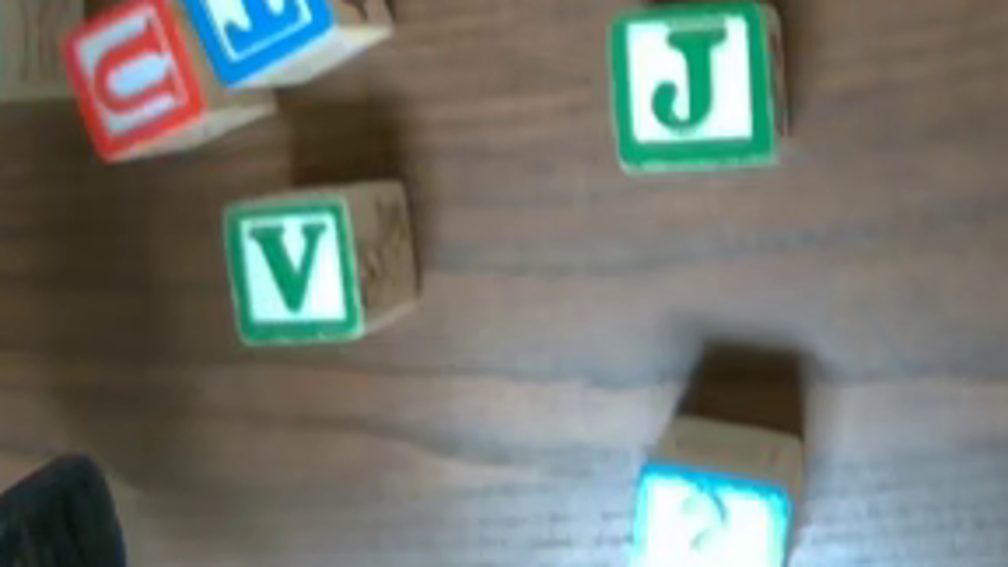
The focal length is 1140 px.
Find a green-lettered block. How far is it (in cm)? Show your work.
Position in the image: (698, 75)
Edge pixels: (614, 90), (782, 82)
Size in the image = √((782 - 614)² + (90 - 82)²) = 168 px
Real size ≈ 3.2 cm
Distance from the camera = focal length · real size / size in the image = 1140 · 3.2 / 168 = 21.7 cm
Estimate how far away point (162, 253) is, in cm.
28.3
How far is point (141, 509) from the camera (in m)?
0.289
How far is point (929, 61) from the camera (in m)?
0.231
